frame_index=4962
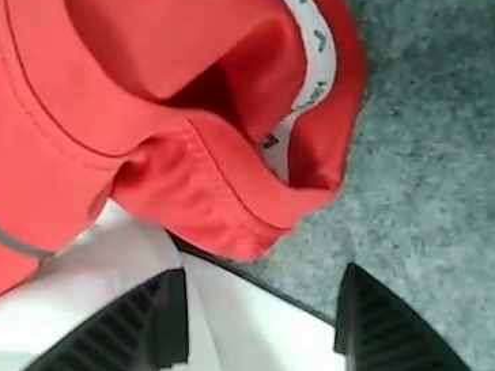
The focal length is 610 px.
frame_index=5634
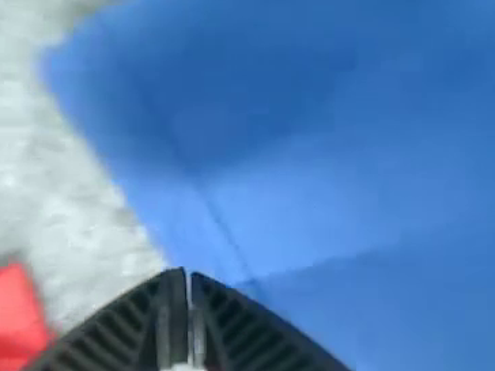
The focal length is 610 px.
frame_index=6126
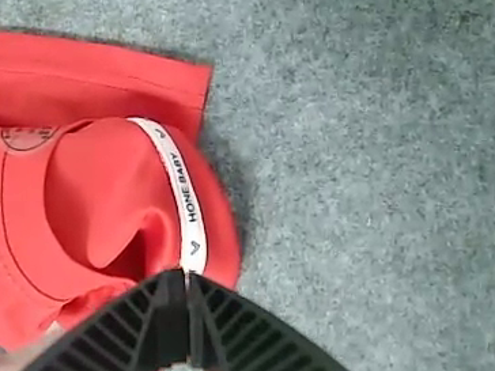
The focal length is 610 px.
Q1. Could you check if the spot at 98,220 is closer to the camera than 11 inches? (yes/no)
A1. yes

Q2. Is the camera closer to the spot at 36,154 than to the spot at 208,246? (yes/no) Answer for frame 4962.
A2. yes

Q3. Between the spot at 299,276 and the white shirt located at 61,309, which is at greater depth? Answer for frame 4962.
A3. spot at 299,276

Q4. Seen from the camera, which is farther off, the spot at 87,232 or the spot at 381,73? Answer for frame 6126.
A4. spot at 381,73

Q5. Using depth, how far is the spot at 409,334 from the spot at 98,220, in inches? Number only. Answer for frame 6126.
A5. 5.3

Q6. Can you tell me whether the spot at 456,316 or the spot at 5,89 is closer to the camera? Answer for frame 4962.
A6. spot at 5,89

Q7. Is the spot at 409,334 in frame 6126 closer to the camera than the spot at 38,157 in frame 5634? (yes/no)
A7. no

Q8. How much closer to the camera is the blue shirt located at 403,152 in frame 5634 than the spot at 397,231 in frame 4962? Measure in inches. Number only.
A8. 1.2

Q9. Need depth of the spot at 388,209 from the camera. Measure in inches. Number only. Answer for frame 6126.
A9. 9.9

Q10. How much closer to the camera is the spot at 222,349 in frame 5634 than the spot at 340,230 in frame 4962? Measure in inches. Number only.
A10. 3.2

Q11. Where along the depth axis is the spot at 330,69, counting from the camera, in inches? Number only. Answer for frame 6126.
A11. 9.8

